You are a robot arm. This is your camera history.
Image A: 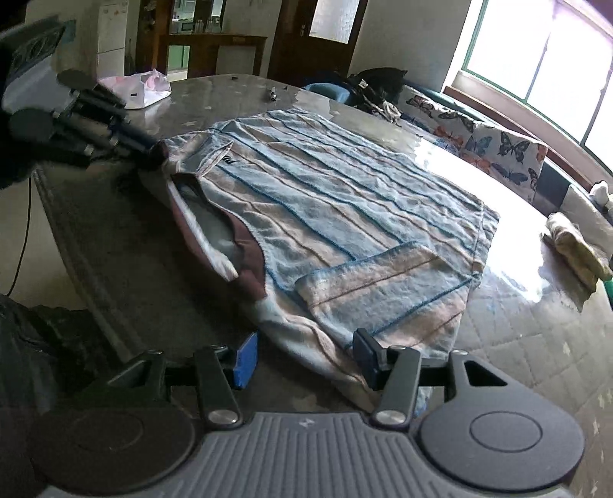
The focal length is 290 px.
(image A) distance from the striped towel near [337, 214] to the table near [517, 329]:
23.1 centimetres
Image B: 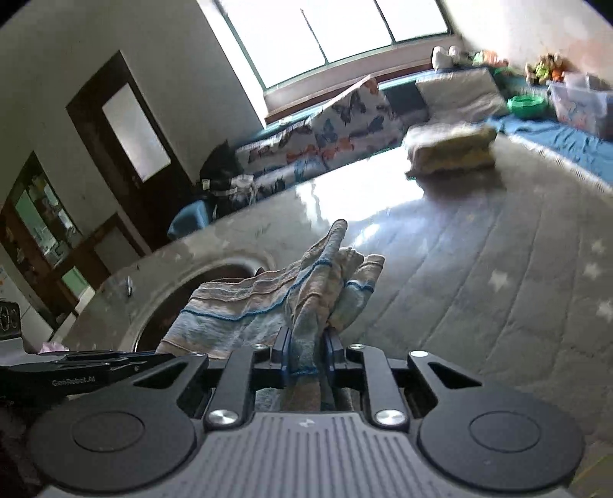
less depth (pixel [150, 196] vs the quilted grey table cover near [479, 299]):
The quilted grey table cover near [479, 299]
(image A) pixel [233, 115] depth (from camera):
46.8 centimetres
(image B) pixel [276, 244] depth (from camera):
45.8 centimetres
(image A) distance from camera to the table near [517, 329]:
23.6 centimetres
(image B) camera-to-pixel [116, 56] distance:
161.3 centimetres
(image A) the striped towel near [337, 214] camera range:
29.1 centimetres
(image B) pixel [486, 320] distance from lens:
19.7 centimetres
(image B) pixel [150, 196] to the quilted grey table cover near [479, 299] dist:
316.4 centimetres
